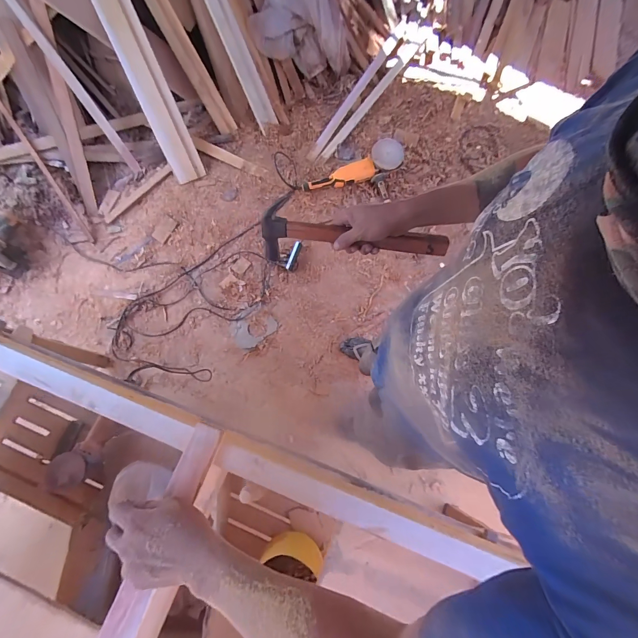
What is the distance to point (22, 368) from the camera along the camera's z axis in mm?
473

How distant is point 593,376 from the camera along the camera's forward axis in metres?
0.169

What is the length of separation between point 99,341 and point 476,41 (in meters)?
2.593

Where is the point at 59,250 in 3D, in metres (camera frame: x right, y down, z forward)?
(-1.306, -0.345, 1.587)

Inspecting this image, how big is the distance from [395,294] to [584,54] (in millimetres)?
1996

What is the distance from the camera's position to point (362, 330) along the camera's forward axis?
144.4cm

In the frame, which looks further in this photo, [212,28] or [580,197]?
[212,28]

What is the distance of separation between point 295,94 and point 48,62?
3.839 ft

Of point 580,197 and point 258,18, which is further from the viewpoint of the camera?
point 258,18

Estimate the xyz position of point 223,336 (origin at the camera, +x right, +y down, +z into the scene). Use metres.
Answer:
(-0.435, 0.078, 1.438)

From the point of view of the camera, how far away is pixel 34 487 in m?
0.868

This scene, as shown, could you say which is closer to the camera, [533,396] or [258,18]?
[533,396]

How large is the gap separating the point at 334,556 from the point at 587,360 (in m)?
0.506

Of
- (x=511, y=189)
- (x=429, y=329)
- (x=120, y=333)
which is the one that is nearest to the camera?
(x=511, y=189)

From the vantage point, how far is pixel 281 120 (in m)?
1.686

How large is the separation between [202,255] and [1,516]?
1.407 metres

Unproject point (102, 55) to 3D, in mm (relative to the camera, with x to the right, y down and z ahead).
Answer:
(-1075, -1309, 1569)

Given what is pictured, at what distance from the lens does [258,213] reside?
1.563 meters

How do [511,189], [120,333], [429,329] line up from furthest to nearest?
[120,333] > [429,329] > [511,189]

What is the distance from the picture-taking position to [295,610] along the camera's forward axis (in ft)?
0.967

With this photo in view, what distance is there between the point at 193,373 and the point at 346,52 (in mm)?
1931

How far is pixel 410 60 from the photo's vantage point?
1837 millimetres

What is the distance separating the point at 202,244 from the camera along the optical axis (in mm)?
1561
